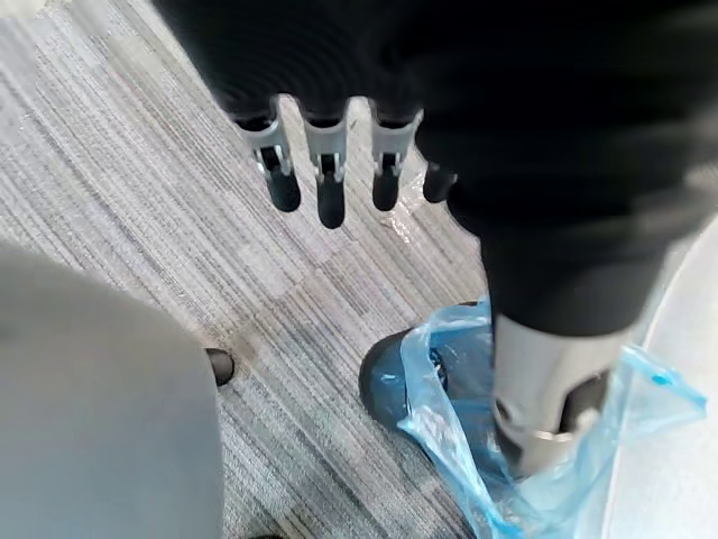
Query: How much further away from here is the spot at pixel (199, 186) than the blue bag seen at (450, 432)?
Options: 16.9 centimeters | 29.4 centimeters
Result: 29.4 centimeters
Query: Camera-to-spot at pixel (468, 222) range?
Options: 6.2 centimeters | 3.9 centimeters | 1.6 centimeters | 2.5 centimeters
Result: 6.2 centimeters
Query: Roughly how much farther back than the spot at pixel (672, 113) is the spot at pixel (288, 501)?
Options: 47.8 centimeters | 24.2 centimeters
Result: 47.8 centimeters
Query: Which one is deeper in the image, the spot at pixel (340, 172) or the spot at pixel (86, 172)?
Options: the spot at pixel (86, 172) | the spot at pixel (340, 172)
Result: the spot at pixel (86, 172)
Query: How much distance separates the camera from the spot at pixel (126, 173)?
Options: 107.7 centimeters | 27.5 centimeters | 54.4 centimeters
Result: 54.4 centimeters
